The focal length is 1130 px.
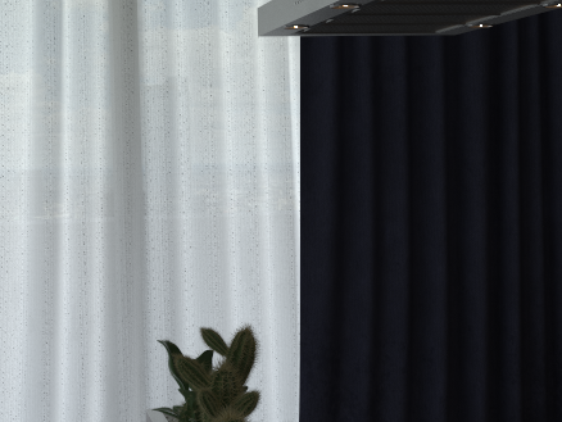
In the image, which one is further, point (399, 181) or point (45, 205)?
point (399, 181)

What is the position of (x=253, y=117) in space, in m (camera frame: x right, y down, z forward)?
(-0.08, -0.28, 3.40)

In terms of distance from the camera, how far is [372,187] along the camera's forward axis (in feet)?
11.3

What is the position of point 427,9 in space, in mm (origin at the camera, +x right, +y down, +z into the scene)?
(261, -359, 2022)

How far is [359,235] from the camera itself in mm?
3456

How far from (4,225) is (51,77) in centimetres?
45

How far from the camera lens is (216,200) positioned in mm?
3357

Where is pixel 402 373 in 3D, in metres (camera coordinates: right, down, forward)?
(0.37, 0.49, 3.49)

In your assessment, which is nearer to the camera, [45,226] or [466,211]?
[45,226]

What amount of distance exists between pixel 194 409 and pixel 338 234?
1116 millimetres

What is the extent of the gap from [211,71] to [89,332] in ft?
2.79

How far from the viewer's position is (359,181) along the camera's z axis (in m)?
3.45

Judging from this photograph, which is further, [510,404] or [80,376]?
[510,404]

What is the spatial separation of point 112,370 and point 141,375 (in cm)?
9

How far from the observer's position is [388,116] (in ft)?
11.4

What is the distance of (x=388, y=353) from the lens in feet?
11.5

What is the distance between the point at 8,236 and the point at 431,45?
1393 mm

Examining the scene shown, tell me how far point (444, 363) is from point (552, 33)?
108cm

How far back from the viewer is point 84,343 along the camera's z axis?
130 inches

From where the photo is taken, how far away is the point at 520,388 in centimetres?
356

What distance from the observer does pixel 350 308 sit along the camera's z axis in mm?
3489
